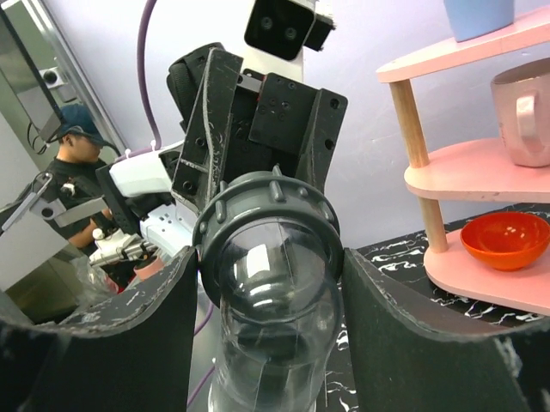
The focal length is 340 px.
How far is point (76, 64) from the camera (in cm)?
68.5
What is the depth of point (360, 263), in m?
0.119
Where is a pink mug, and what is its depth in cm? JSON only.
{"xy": [520, 89], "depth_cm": 35.5}
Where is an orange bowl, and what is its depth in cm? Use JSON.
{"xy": [507, 240], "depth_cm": 50.4}
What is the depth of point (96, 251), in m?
1.387
